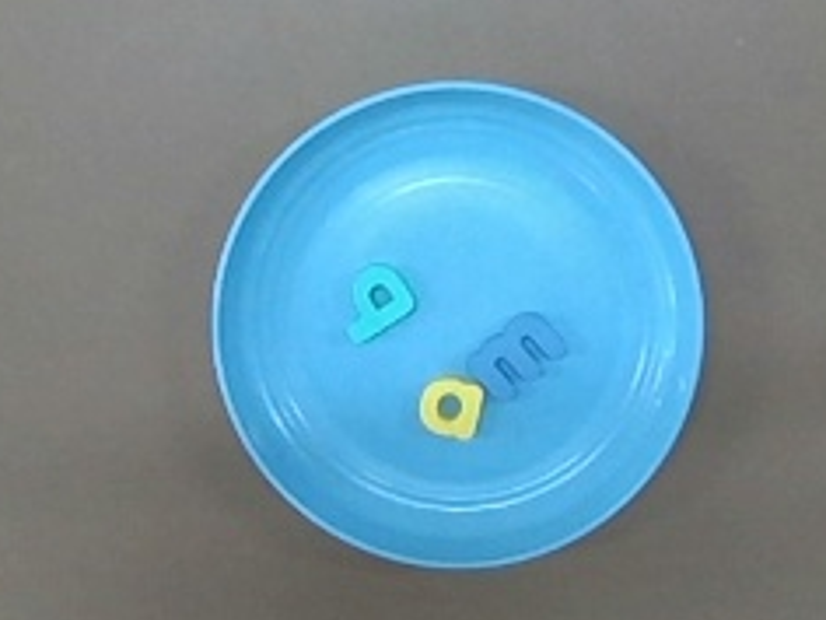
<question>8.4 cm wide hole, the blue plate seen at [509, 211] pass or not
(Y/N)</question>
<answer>N.</answer>
